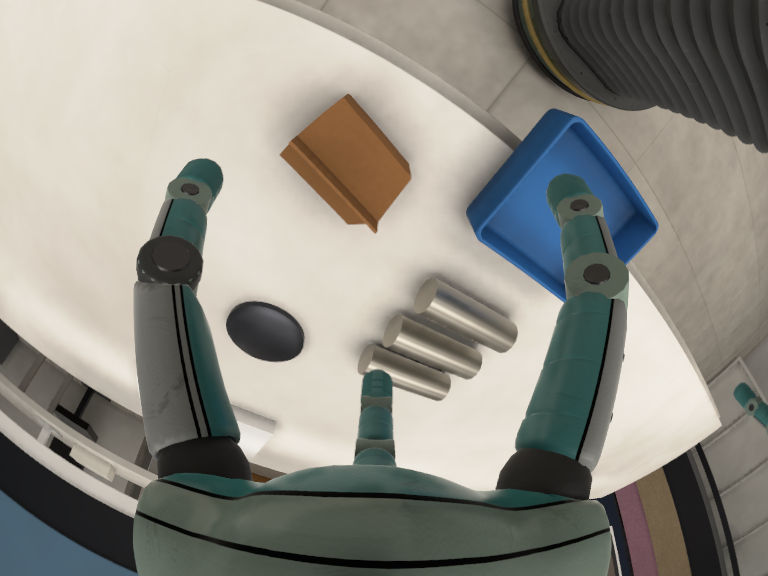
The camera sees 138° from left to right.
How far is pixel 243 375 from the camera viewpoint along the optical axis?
1.471ft

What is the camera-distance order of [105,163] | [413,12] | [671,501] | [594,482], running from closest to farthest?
1. [105,163]
2. [413,12]
3. [594,482]
4. [671,501]

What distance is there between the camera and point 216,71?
19.4 cm

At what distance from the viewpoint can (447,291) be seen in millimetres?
305

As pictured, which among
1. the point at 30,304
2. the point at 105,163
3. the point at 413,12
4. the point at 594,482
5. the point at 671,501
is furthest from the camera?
the point at 671,501

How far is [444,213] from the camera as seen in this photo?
0.919ft

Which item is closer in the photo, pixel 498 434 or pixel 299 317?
pixel 299 317

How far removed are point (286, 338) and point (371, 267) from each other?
14.2 centimetres

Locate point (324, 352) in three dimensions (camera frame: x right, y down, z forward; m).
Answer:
(-0.078, 0.084, 0.404)

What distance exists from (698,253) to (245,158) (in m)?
2.047

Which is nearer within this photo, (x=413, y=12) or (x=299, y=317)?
(x=299, y=317)

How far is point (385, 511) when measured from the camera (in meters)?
0.023

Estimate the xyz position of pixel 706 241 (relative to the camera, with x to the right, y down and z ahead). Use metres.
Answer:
(1.750, -0.252, 1.076)

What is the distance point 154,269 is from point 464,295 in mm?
294

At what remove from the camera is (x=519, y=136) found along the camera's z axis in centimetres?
90.1

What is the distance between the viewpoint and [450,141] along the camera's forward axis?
23.8 cm

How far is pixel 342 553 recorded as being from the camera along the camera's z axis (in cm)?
2.0

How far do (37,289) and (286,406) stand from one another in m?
0.562

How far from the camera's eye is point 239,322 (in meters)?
0.354

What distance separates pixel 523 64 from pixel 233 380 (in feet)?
3.659

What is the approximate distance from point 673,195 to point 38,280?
6.767 feet

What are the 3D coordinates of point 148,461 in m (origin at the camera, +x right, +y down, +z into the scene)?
(-2.918, 2.149, 2.763)

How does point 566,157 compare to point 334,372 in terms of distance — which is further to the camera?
point 334,372
